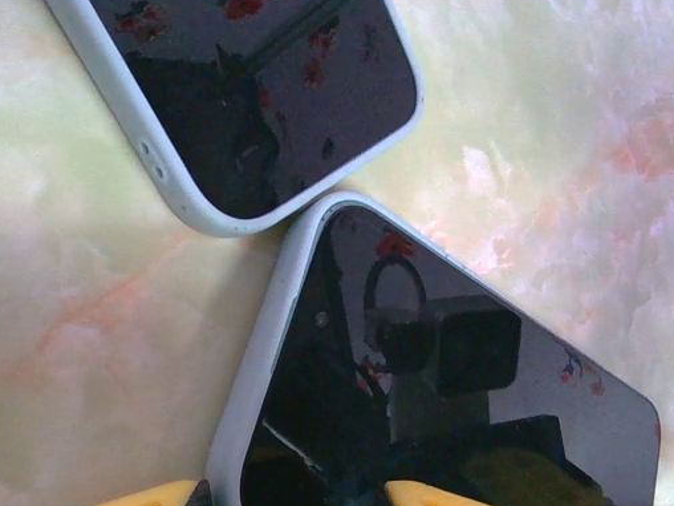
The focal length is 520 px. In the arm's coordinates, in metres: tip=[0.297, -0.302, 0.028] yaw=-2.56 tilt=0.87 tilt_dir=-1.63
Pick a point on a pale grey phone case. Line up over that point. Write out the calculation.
Pale grey phone case: at (263, 376)
Spot straight below the gripper: (289, 472)
Error right in the image ≈ -0.006 m
Error up in the image ≈ 0.017 m
Image right, in the arm's axes = (cos(yaw), sin(yaw)) = (cos(-2.56), sin(-2.56)) = (-0.836, -0.549)
Image up, in the arm's axes = (-sin(yaw), cos(yaw)) = (0.549, -0.836)
Move = error right · image right + error up · image up = -0.006 · (-0.836, -0.549) + 0.017 · (0.549, -0.836) = (0.014, -0.011) m
New position = tip + move = (0.297, -0.302) + (0.014, -0.011) = (0.311, -0.313) m
Distance to move = √(0.014² + (-0.011)²) = 0.018 m
Lined up before moving (within 0.02 m)? 0.018 < 0.02, so yes
